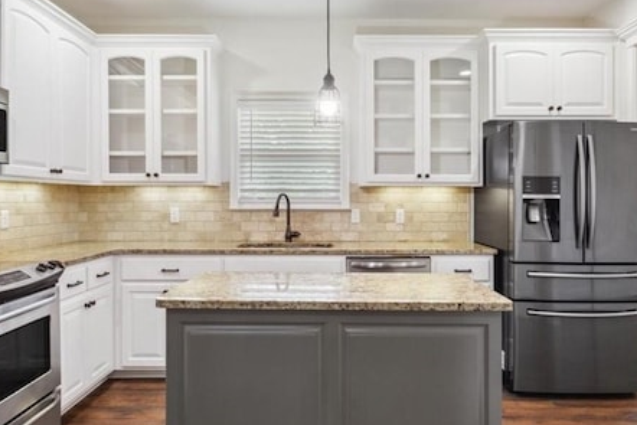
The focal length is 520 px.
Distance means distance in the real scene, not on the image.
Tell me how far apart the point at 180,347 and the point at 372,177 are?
2.36 meters

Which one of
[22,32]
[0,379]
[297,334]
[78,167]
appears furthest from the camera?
[78,167]

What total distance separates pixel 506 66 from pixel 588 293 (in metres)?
1.67

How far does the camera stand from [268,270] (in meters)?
3.69

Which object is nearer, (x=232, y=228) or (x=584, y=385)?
(x=584, y=385)

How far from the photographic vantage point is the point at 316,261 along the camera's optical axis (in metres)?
3.65

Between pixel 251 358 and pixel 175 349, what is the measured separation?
288 mm

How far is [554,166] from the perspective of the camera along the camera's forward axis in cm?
337

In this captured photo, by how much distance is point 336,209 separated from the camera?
426 centimetres

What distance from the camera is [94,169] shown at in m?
3.88

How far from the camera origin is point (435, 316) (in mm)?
1950

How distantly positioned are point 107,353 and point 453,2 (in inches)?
139

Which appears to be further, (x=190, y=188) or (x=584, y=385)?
(x=190, y=188)

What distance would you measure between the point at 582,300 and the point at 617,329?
299mm

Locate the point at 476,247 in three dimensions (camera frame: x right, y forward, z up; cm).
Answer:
(115, 378, -25)

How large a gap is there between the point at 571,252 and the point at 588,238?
0.48 feet

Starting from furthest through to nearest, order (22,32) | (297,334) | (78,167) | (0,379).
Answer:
(78,167) → (22,32) → (0,379) → (297,334)

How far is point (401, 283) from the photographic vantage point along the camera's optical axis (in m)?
2.26

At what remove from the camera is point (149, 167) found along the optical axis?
13.0 ft

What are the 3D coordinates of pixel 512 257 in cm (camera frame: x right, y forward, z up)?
(129, 344, -29)

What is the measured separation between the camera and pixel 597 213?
3.36 meters

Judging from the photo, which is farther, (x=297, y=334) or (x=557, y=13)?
(x=557, y=13)

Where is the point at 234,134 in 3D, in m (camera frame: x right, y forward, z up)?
(-0.69, 4.24, 0.64)
